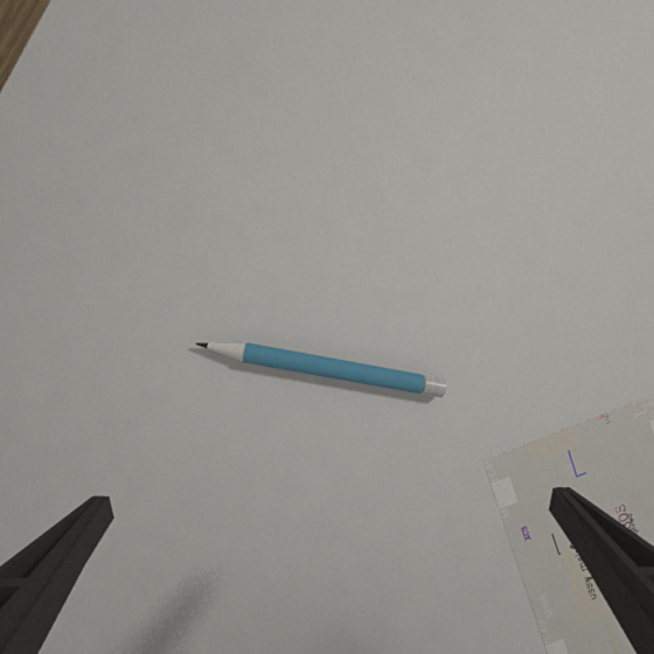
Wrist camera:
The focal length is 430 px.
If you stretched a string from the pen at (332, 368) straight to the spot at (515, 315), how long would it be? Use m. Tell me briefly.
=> Measured in 3D, the distance from the pen at (332, 368) to the spot at (515, 315) is 0.095 m.
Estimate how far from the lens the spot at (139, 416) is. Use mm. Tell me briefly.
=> The spot at (139, 416) has a depth from the camera of 197 mm.
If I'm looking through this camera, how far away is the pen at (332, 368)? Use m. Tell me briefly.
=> Seen from the camera, the pen at (332, 368) lies at a depth of 0.194 m.
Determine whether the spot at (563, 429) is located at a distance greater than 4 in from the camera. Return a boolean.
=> true
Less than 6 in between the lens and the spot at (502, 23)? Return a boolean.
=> false
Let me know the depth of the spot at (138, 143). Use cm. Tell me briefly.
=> Relative to the camera, the spot at (138, 143) sits at a depth of 19.2 cm.
